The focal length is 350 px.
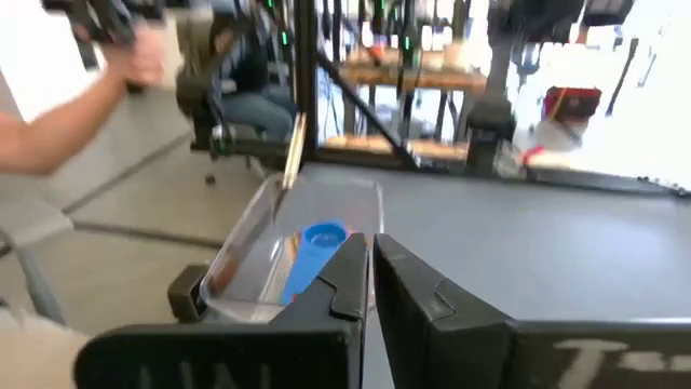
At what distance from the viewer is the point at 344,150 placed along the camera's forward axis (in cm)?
81.8

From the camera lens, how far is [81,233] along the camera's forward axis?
2.123m

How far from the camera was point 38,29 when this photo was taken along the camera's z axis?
10.182 feet

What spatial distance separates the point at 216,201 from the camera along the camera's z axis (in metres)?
2.438

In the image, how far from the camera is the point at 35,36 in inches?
121.45

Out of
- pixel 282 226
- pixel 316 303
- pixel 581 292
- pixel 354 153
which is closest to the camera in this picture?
pixel 316 303

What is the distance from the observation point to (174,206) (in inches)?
93.79

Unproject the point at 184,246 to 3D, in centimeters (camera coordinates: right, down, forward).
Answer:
(-93.8, 29.7, 204.6)

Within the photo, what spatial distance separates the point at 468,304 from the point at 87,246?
8.164 ft

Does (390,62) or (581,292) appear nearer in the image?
(581,292)

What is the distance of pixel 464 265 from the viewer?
50.8cm

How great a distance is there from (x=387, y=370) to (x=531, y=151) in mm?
593

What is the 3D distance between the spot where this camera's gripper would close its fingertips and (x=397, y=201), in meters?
0.550

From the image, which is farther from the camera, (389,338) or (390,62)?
(390,62)

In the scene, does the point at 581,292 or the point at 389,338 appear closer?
the point at 389,338

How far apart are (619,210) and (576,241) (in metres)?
0.154

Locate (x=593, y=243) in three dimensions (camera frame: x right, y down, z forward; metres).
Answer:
(0.388, 0.075, 0.546)

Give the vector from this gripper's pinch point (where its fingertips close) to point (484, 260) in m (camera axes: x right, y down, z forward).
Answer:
(0.193, 0.077, 0.405)

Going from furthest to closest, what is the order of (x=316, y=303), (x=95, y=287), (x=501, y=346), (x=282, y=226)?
(x=95, y=287)
(x=282, y=226)
(x=316, y=303)
(x=501, y=346)

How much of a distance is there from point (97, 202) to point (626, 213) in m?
2.833

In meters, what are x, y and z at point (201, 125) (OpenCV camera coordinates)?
(-0.360, -0.175, 0.880)

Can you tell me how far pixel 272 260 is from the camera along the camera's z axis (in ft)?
1.675

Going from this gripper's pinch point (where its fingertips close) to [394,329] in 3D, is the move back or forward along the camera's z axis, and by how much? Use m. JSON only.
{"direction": "back", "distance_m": 0.029}

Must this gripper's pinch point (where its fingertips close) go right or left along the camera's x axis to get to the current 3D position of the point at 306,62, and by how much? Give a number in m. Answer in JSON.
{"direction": "left", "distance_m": 0.088}

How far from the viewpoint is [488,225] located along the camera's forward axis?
1.936ft

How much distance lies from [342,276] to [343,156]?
73.0cm

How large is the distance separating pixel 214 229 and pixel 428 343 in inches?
90.01
